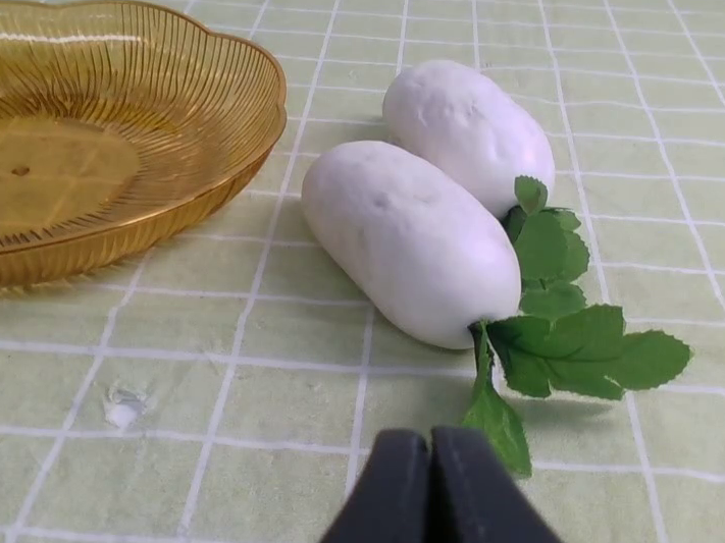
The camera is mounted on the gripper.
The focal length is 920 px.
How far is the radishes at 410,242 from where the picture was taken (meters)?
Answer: Close to 0.329 meters.
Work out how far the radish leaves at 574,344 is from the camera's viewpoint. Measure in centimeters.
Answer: 31.0 centimeters from the camera.
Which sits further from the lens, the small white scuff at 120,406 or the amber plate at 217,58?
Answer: It would be the amber plate.
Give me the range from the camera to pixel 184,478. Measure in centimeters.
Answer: Maybe 29.7 centimeters.
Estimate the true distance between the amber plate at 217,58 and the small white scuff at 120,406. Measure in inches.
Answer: About 8.8 inches.
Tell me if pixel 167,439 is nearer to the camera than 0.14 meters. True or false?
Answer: false
